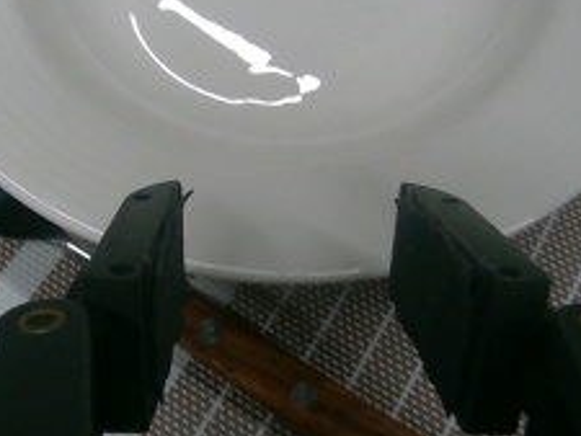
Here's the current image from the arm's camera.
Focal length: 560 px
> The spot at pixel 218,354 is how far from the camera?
~14.1 centimeters
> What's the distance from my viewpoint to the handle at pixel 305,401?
~13.7 centimeters
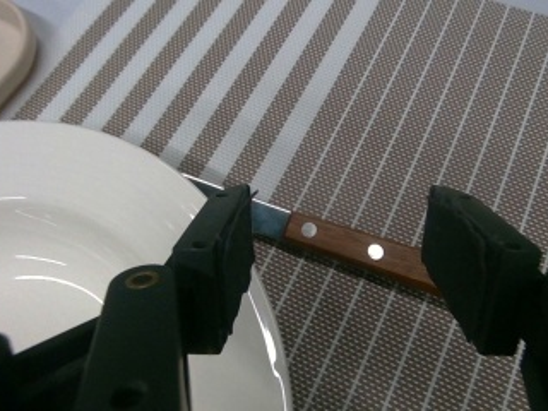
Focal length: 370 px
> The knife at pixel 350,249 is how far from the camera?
~14.2 centimeters
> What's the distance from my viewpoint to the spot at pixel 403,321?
~14.1 centimeters
